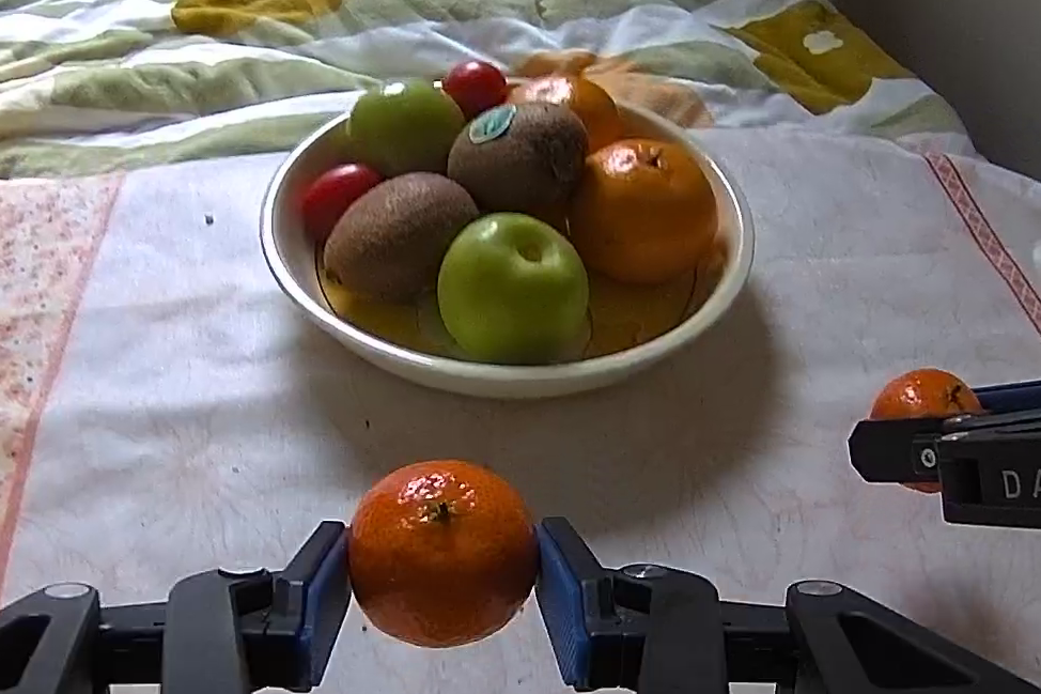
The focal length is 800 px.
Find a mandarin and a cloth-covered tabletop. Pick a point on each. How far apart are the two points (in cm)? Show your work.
Mandarin: at (443, 551), depth ≈ 13.0 cm
Cloth-covered tabletop: at (202, 388), depth ≈ 29.5 cm
Offset across the image ≈ 9.5 cm
Depth offset = 29.5 - 13.0 = 16.5 cm
Distance = sqrt(offset across the image^2 + depth offset^2) = sqrt(9.5^2 + 16.5^2) = 19.0 cm
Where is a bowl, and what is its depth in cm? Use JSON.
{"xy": [726, 271], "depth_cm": 29.1}
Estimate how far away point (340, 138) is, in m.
0.36
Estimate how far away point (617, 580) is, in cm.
10.7
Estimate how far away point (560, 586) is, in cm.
11.6
